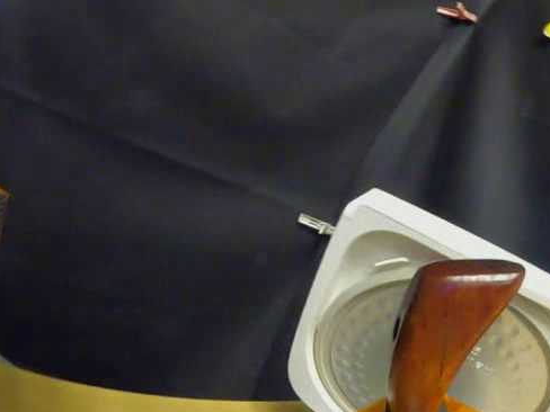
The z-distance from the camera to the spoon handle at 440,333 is 8.7 cm.
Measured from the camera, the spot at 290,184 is 89.2 cm away.
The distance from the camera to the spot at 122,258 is 84.3 cm.
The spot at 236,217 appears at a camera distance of 88.2 cm.
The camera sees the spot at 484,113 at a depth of 60.3 cm.
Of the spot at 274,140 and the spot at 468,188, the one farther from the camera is the spot at 274,140.
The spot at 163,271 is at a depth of 88.3 cm.
